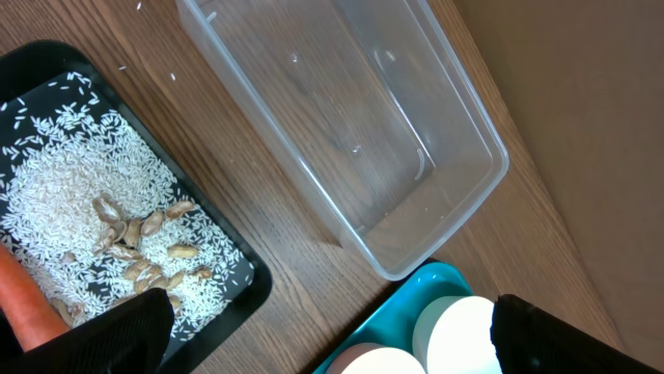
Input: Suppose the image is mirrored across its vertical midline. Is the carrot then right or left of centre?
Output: Right.
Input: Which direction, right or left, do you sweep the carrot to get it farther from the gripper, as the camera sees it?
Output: Left.
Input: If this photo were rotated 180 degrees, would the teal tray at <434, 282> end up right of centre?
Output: No.
